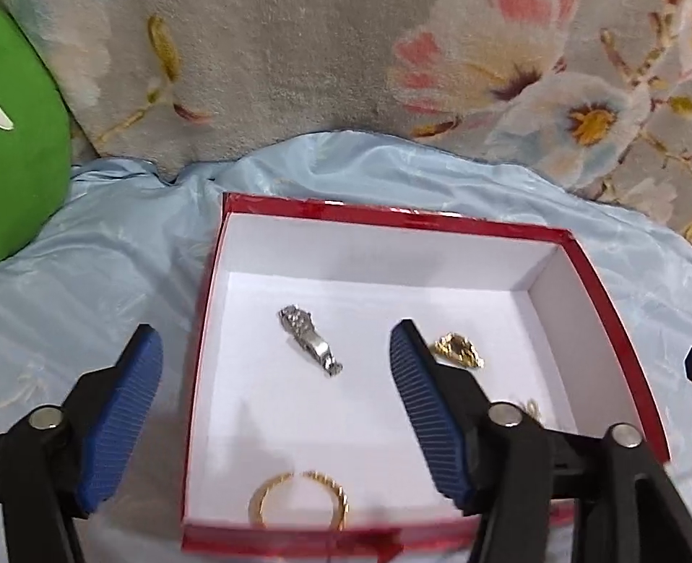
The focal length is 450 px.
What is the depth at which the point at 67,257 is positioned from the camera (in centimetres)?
35.2

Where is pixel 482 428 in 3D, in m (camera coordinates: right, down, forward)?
(0.027, 0.029, 0.082)

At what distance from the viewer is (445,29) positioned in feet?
1.157

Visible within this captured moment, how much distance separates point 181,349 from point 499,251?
11.67 inches

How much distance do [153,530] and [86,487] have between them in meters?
0.229

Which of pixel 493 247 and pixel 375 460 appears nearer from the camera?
pixel 375 460

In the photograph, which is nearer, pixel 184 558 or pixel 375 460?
pixel 184 558

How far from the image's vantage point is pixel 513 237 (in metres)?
0.397

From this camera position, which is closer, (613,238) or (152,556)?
(152,556)

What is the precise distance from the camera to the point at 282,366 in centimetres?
34.6

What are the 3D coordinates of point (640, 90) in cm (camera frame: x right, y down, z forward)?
(35.8, -19.9, 40.5)

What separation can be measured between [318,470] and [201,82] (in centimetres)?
35.3

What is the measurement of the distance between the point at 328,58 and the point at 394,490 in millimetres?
370

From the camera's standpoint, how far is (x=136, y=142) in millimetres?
433

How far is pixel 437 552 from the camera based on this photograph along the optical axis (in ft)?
0.871

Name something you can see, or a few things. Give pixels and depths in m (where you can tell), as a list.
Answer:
- red box (612, 323): 0.336 m
- gold bangle (299, 498)
- gold watch (458, 351): 0.381 m
- silver watch (310, 340): 0.357 m

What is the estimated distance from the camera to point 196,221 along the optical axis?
40.5 cm

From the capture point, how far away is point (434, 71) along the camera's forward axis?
0.394m
